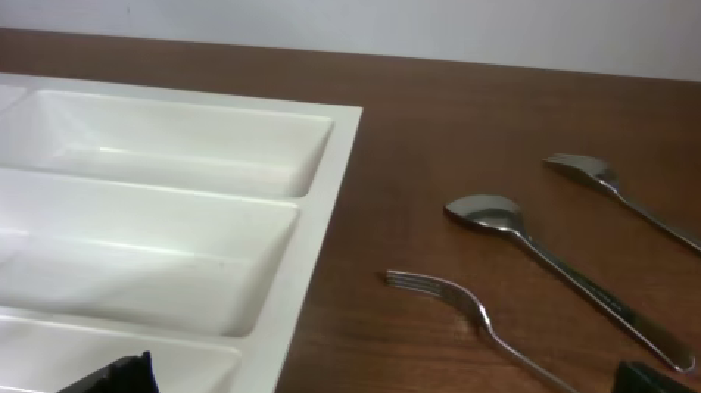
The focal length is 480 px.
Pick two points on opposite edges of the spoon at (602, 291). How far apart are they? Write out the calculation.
Real span ≈ 17.7 cm
Edge pixels: (464, 197), (691, 352)
Apparent span = √((691 - 464)² + (352 - 197)²) = 275 px
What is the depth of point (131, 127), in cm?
38.8
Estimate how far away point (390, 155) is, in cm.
42.7
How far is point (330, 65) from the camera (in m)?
0.56
